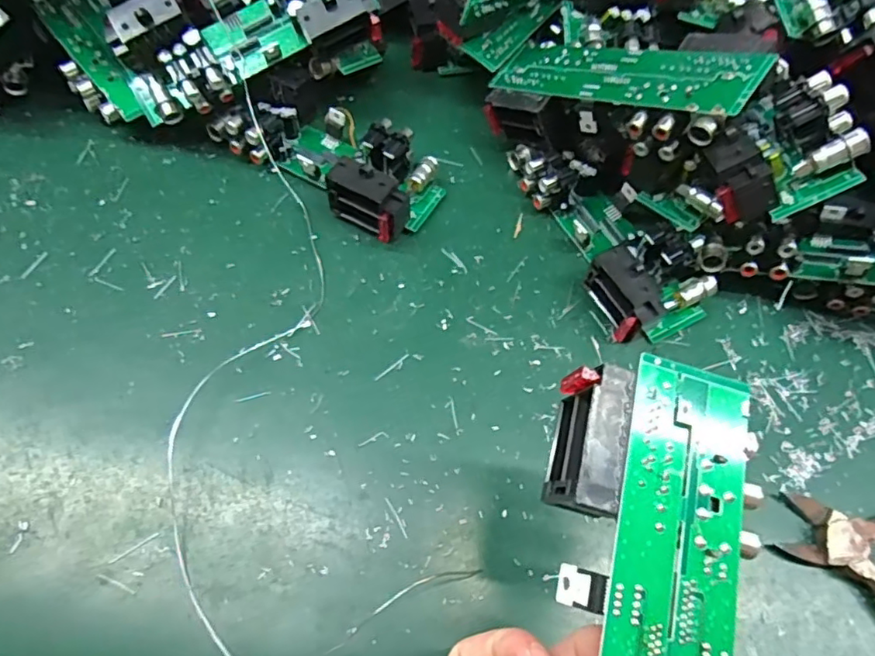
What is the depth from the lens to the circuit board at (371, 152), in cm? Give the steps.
Edge pixels: (299, 129), (443, 200)
True span across the line of sight ≈ 9.1 cm
Span in the image = √((443 − 299)² + (200 − 129)²) = 161 px
Focal length ≈ 570 px
Distance = focal length × true span ÷ span in the image = 570 × 9.1 ÷ 161 = 32.2 cm
